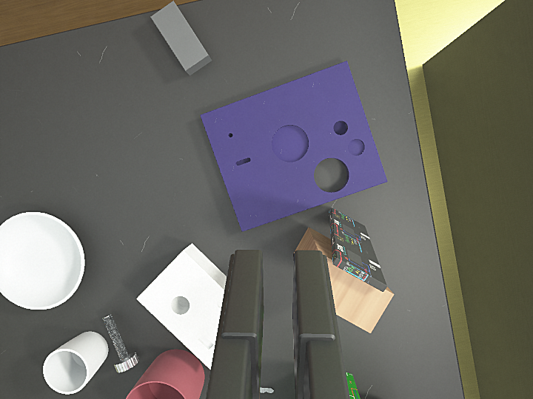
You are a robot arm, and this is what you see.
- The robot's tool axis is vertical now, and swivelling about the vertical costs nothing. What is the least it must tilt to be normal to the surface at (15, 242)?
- 35 degrees
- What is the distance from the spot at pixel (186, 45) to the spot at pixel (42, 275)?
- 28.9cm
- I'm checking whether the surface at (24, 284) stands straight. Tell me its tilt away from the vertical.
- 51 degrees
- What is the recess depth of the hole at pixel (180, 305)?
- 2.2cm
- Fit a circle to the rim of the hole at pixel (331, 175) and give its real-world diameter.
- 3.5cm
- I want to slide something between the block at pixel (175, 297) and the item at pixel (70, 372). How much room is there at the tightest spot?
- 7.4cm
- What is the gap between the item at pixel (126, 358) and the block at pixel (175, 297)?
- 4.6cm
